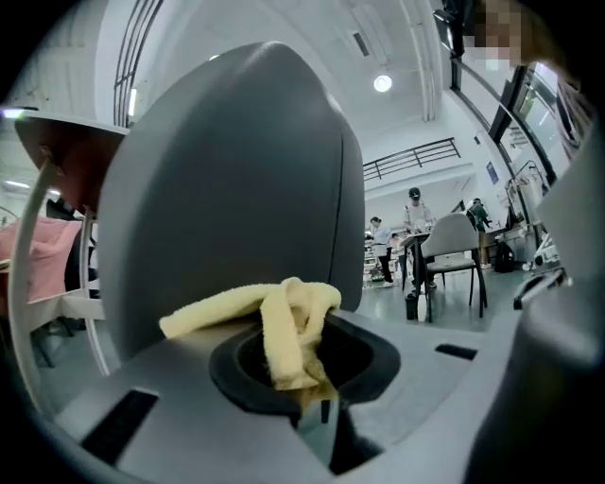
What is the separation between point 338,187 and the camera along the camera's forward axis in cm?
20.9

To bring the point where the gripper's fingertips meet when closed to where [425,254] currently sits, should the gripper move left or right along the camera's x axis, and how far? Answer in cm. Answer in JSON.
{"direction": "right", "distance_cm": 98.6}

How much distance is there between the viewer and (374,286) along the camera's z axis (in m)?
2.784

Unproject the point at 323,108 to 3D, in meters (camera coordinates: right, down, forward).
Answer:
(0.034, -0.206, 0.173)

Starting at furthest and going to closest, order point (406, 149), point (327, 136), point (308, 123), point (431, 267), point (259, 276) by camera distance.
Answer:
1. point (406, 149)
2. point (431, 267)
3. point (327, 136)
4. point (308, 123)
5. point (259, 276)

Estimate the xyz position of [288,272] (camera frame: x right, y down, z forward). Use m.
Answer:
(-0.014, 0.033, 0.146)

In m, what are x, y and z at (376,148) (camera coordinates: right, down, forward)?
(2.703, -3.334, 4.309)

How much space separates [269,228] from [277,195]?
31mm

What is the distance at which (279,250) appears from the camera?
0.437 ft

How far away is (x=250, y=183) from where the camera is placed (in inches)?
4.28

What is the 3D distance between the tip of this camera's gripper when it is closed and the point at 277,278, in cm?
4.4

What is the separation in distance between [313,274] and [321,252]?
0.103 ft

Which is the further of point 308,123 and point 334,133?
point 334,133

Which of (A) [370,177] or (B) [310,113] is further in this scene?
(A) [370,177]

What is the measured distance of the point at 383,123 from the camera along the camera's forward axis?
392.1cm

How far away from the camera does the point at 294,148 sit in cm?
13.5

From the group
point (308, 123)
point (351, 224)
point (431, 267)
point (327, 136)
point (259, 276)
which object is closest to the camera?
point (259, 276)

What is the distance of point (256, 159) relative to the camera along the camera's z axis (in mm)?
110

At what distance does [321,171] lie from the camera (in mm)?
175

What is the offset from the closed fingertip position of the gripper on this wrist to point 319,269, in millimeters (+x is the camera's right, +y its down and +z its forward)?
(15, -15, 77)

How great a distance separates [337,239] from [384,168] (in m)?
5.207

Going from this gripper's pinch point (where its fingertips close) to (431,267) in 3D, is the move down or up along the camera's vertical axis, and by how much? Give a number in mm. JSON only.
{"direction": "down", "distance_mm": 168}

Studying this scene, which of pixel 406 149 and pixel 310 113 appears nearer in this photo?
pixel 310 113

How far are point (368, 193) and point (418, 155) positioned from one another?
210.7cm

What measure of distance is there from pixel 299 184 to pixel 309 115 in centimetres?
10.3

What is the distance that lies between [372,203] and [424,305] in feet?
13.483

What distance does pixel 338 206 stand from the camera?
213 millimetres
